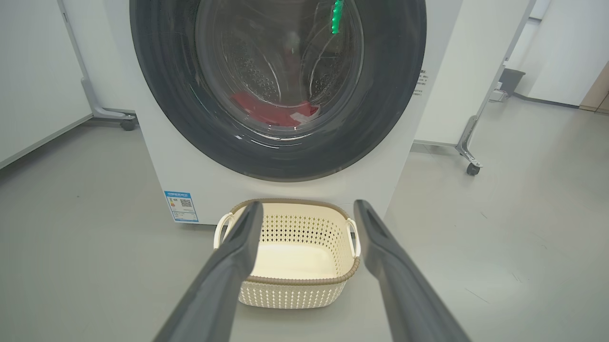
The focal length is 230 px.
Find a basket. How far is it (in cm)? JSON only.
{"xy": [307, 257], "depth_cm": 60.7}
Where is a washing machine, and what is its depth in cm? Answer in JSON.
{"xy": [279, 84], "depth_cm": 50.0}
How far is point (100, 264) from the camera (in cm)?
53.0
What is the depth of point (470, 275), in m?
0.61
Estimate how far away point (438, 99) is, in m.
1.01
